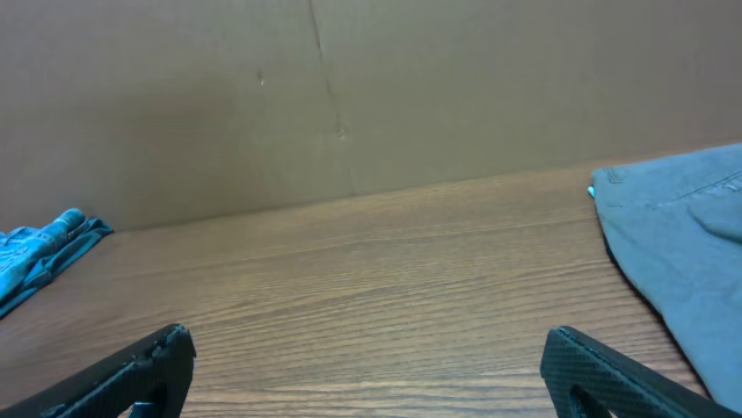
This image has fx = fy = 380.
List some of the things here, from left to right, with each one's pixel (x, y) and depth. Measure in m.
blue-gray cloth: [30, 258], 0.571 m
blue-gray cloth: [673, 225], 0.363 m

